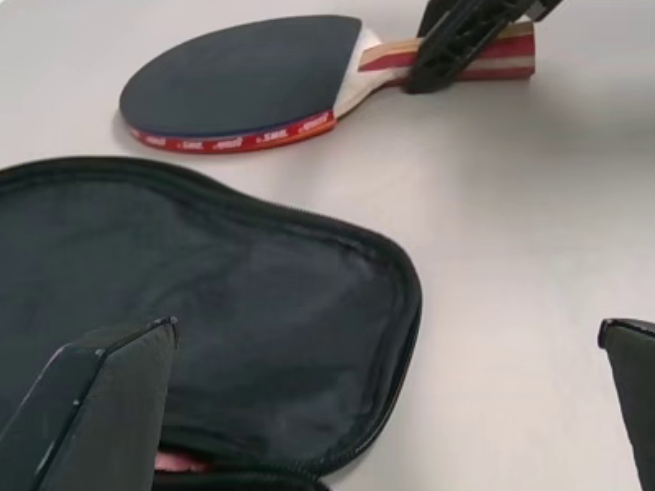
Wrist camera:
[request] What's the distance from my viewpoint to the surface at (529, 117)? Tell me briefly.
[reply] Looks like 0.339 metres.
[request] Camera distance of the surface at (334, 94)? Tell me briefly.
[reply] 0.376 metres, roughly.
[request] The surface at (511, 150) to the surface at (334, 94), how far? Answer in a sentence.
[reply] I get 0.110 metres.
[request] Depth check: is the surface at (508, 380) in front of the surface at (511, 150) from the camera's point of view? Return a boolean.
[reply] True
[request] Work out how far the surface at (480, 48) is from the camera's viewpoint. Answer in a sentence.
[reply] The camera is 0.355 metres from the surface at (480, 48).
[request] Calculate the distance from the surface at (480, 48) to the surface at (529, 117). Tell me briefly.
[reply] Straight line: 0.048 metres.
